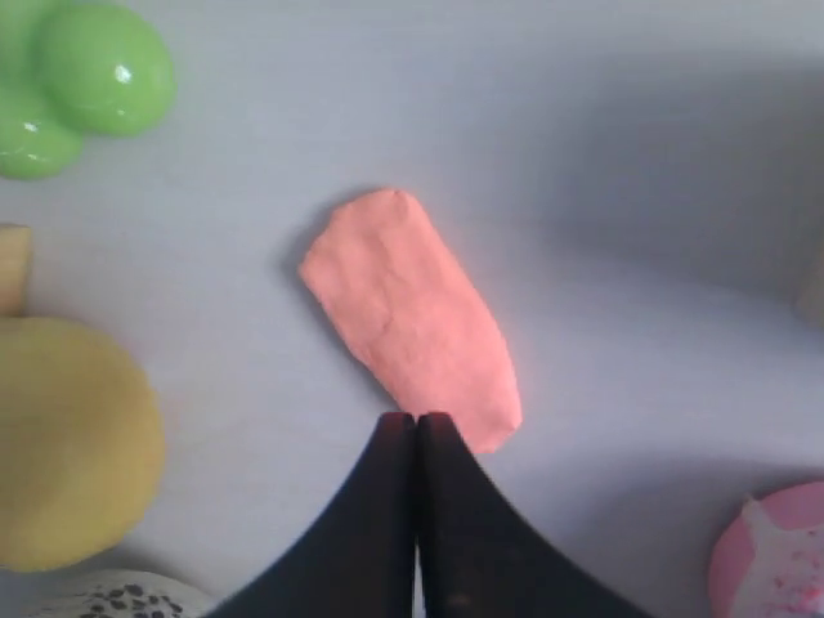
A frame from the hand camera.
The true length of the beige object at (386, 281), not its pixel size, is 8.0 centimeters.
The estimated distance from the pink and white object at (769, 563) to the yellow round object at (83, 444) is 17.3 centimeters.
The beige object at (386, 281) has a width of 3.8 centimeters.
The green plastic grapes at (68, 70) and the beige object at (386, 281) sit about 9.1 centimeters from each other.
